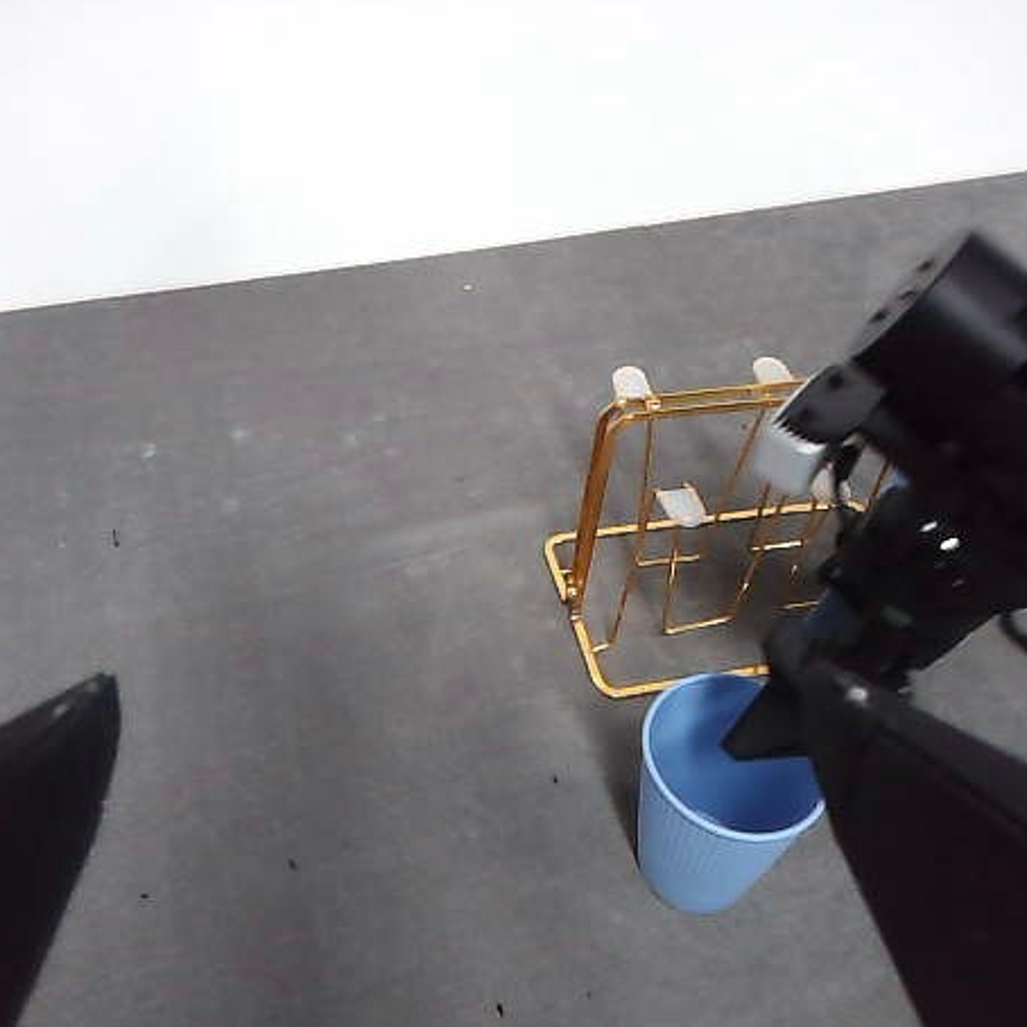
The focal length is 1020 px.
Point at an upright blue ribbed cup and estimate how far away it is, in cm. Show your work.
Location: (725, 799)
Endpoints: (730, 672), (730, 905)
Apparent size = 905 - 672 = 233 px
True size ≈ 11.3 cm
Depth = focal length × true size / apparent size = 1020 × 11.3 / 233 = 49.5 cm
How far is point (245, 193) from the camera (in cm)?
81.9
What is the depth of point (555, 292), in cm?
88.2
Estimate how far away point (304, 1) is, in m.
0.73
